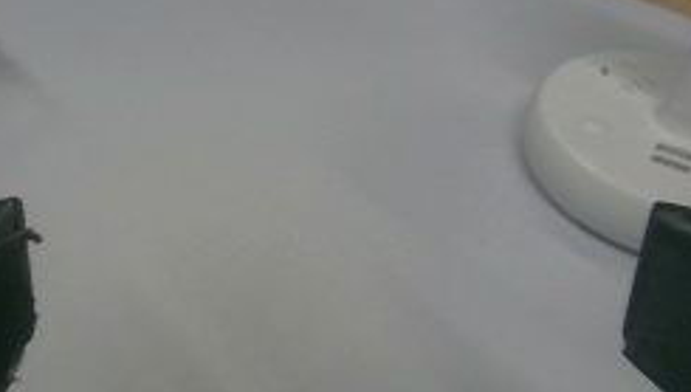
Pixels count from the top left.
> Give me the range from the camera to the spot at (32, 100). Report lengths in cm. Round it. Say it as you would aloud.
thirty centimetres
> Where along the depth axis is the spot at (393, 215), counting from the camera, in cm? Round it. Say it as you would aloud.
twenty-six centimetres
> The spot at (196, 243) — depth, in cm? Round it. Say it as you would aloud.
twenty-four centimetres
> For this image, determine the depth of the spot at (40, 100). Report lengths in cm. Round it. Say it as you would aloud.
thirty centimetres
> Of the spot at (88, 114) and the spot at (576, 156), which sits deeper in the scene?
the spot at (88, 114)
> The spot at (585, 201) — depth, in cm? Round it. Say it as you would aloud.
twenty-five centimetres
> Work out how far the spot at (32, 100) is from the spot at (88, 114). Report lengths in cm. Round it. Say it as you would aloud.
three centimetres
